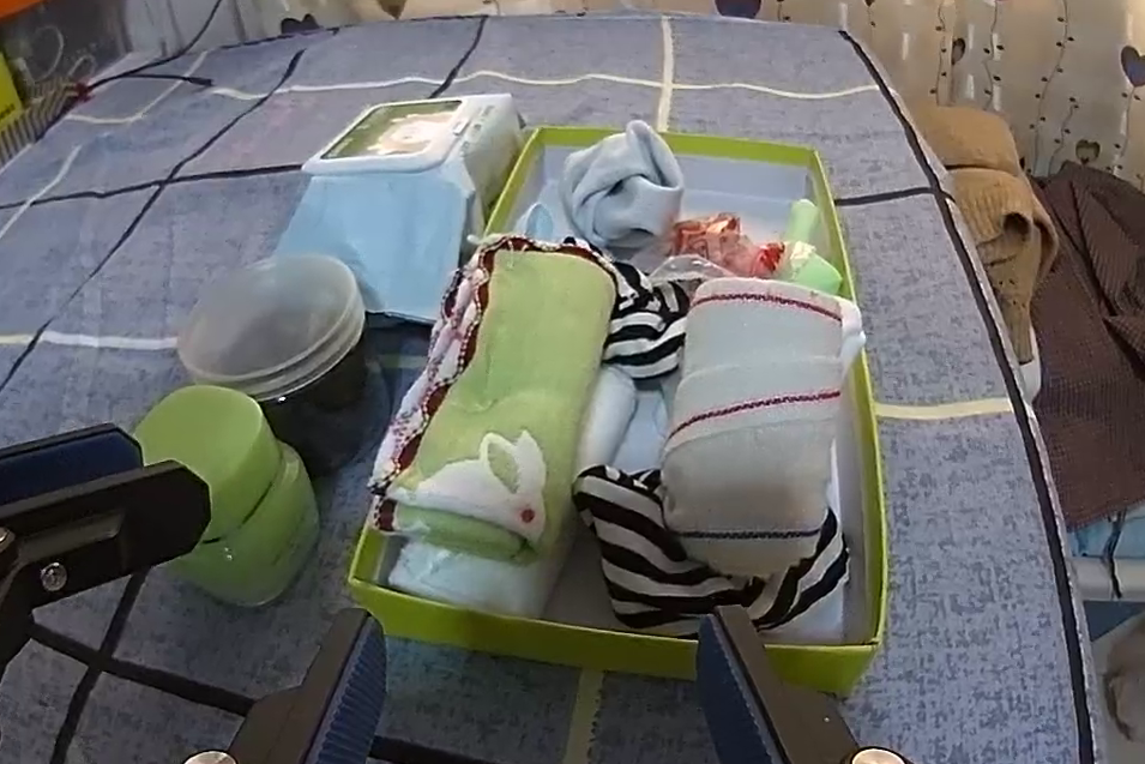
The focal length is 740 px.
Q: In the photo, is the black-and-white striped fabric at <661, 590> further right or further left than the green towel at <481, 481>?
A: Right.
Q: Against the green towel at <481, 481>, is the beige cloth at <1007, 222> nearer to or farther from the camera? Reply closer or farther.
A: Farther.
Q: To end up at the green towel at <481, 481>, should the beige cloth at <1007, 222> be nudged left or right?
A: Left.
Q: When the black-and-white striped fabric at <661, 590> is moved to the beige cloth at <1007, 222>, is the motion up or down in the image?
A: Up.
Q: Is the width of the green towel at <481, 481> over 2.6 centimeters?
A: Yes.
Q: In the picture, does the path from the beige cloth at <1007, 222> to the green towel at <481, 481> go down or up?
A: Down.
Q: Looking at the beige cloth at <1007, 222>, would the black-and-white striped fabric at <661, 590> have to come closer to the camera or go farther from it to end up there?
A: Farther.
